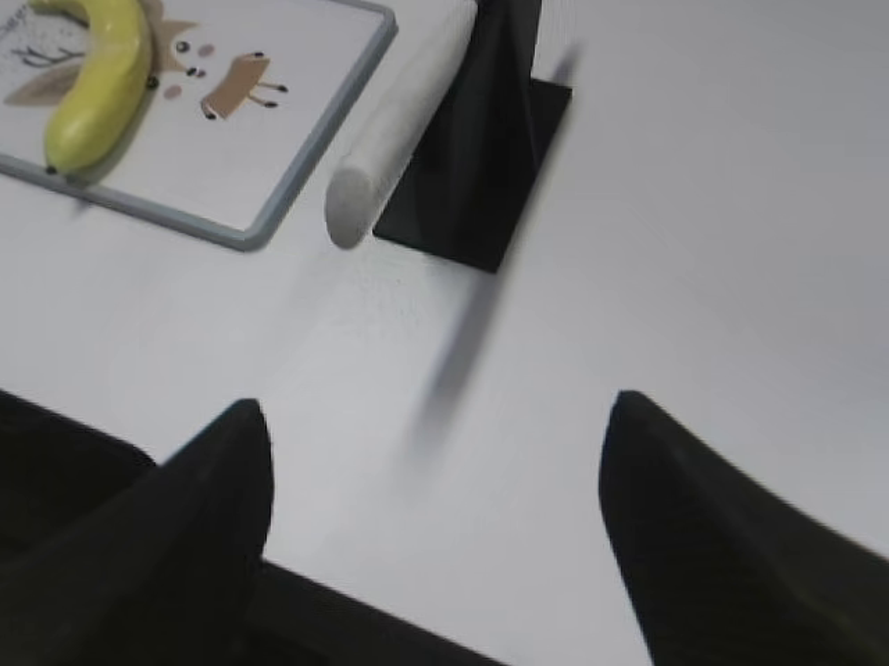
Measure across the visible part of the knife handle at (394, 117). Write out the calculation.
Actual size ≈ 2.1 cm
Opposite edges: (375, 107), (423, 133)
Size in pixels = sqrt((423 - 375)^2 + (133 - 107)^2) = 55 px
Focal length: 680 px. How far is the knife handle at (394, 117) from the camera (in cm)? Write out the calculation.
Distance = focal length * actual size / size in pixels = 680 * 2.1 / 55 = 26.0 cm
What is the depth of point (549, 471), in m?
0.334
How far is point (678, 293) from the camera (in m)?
0.382
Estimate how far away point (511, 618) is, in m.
0.303
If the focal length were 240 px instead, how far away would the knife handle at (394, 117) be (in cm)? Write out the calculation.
Distance = focal length * actual size / size in pixels = 240 * 2.1 / 55 = 9.2 cm
